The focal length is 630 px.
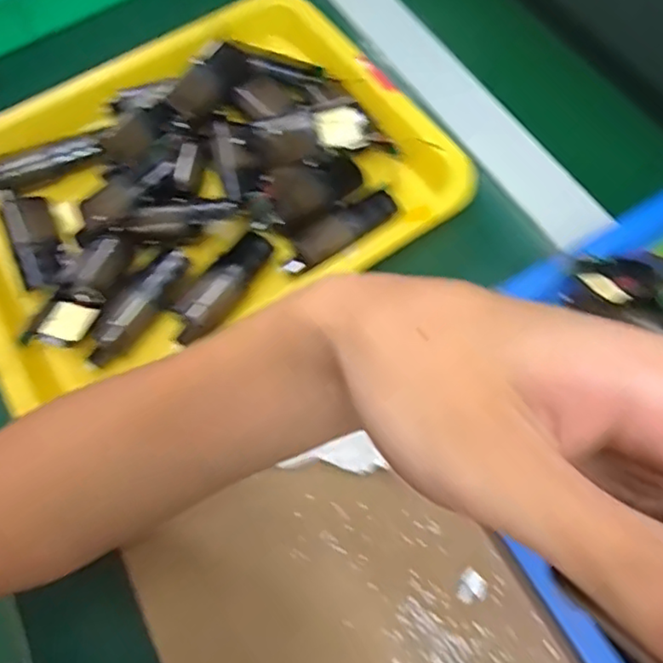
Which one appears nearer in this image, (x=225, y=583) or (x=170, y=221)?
(x=225, y=583)

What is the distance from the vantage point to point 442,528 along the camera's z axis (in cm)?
36.7

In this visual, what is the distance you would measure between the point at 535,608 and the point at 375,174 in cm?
28.3

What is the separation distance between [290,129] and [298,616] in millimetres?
304

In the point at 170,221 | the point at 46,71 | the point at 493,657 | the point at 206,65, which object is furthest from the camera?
the point at 46,71

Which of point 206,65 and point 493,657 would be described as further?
point 206,65

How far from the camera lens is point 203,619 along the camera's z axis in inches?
13.90

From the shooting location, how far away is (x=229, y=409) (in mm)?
216

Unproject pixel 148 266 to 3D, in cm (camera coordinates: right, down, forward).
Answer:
(-12.3, -4.4, 41.8)

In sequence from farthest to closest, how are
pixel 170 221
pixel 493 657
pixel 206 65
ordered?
pixel 206 65, pixel 170 221, pixel 493 657

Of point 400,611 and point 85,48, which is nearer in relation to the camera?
point 400,611

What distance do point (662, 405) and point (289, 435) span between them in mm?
123

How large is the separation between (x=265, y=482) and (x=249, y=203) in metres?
0.176

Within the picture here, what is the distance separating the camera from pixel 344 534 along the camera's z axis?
366mm

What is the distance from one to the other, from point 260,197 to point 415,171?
0.118 metres

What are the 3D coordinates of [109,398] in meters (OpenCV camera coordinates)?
(-0.089, 0.026, 0.256)

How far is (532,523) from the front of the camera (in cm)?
13.5

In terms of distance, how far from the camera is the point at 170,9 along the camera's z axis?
0.581 meters

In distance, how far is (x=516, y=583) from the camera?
1.170ft

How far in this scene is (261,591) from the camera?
357 mm

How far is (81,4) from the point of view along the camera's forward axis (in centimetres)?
52.4

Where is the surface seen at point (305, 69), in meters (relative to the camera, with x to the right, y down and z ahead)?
(-0.022, -0.212, 0.486)

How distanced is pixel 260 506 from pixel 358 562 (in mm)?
61
